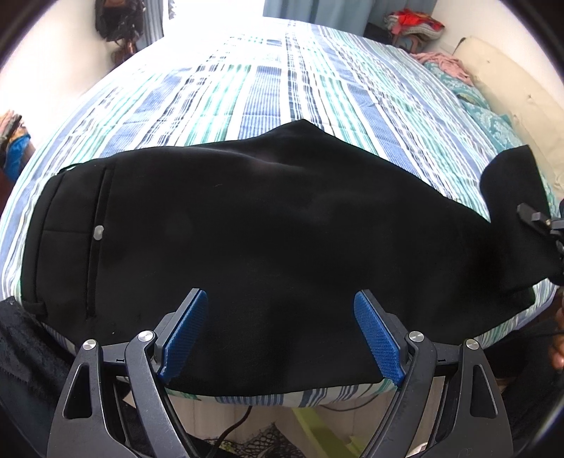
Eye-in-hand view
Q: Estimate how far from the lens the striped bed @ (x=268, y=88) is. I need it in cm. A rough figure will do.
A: It's roughly 33 centimeters from the lens.
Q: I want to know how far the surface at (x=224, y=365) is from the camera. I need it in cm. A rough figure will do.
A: 12 centimeters or so.
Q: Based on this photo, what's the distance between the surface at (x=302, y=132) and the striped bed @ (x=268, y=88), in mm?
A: About 201 millimeters apart.
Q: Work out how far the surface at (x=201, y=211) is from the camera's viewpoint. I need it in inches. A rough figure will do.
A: I'd say 6 inches.
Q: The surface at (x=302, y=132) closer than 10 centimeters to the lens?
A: No
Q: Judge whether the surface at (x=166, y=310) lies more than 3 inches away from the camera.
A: Yes
